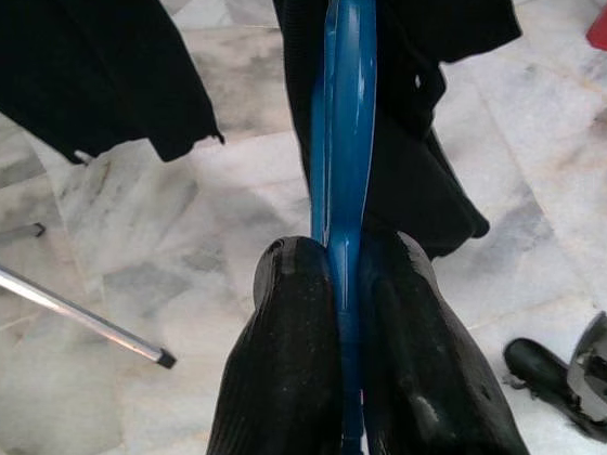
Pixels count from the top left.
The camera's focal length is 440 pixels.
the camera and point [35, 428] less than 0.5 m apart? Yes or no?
no
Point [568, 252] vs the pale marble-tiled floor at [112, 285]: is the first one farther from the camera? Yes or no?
no
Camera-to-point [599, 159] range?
0.838 m
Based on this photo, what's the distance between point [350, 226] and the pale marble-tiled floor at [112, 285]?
0.916 m
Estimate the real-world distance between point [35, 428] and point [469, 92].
1.101 m
